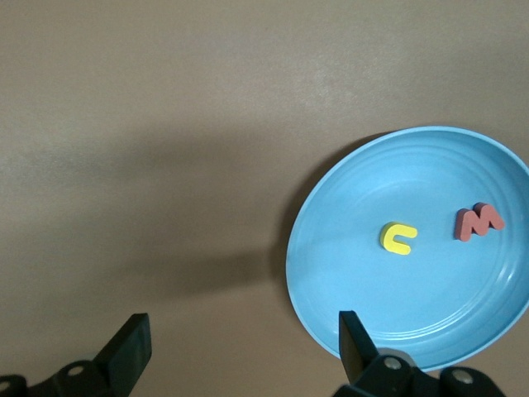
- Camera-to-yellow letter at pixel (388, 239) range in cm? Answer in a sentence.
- I'd estimate 24.3 centimetres.
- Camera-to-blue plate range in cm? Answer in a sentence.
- I'd estimate 25.5 centimetres.
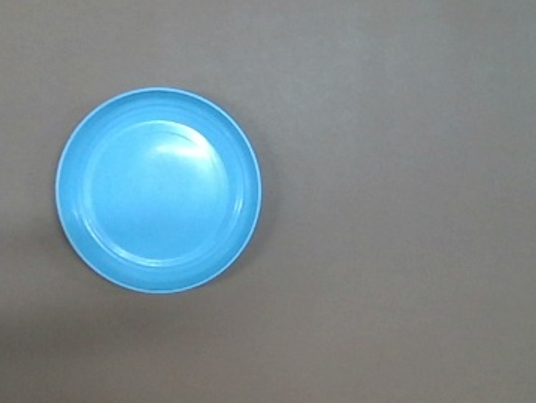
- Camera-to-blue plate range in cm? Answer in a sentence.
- I'd estimate 57.7 centimetres.
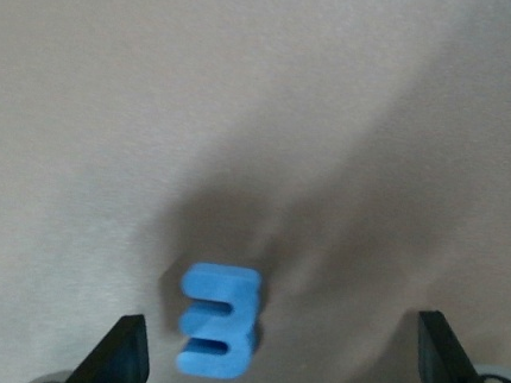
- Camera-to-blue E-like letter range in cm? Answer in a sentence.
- I'd estimate 14.7 centimetres.
